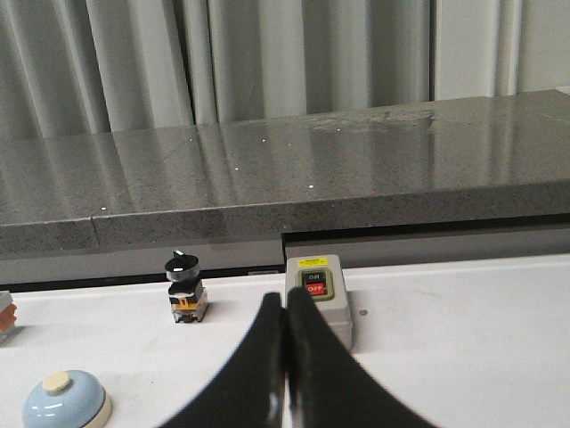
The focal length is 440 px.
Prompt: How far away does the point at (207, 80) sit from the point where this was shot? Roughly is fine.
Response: 1.06 meters

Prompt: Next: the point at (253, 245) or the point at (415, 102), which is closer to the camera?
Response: the point at (253, 245)

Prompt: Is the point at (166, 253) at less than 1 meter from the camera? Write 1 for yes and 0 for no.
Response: 1

